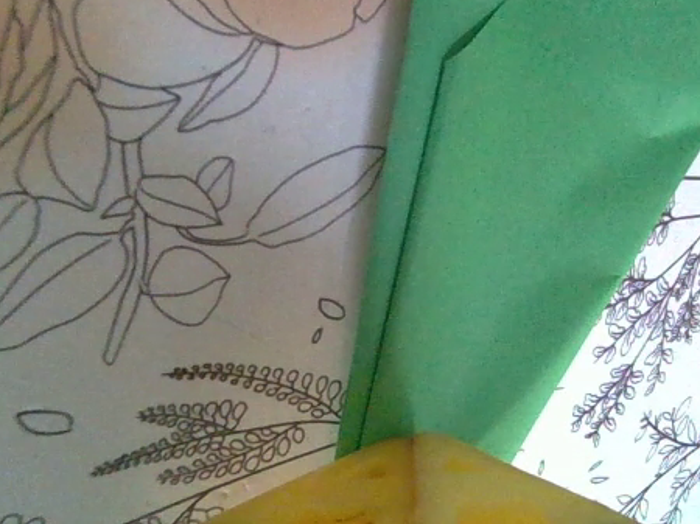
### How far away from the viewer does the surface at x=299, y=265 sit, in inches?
3.0 in.

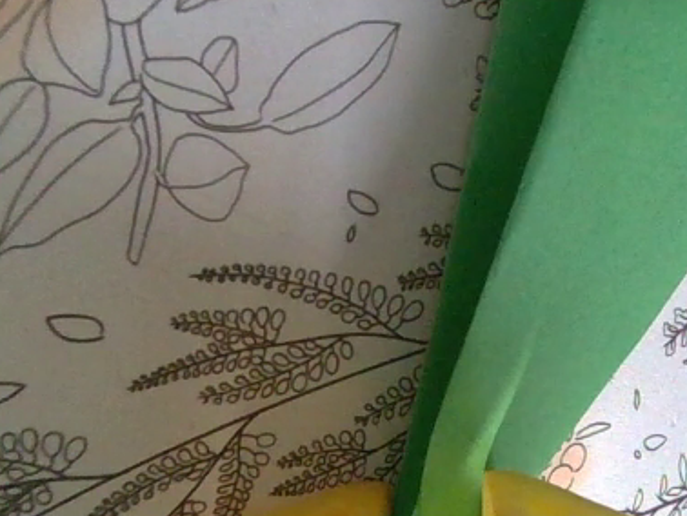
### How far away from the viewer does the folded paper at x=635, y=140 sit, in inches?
3.4 in.

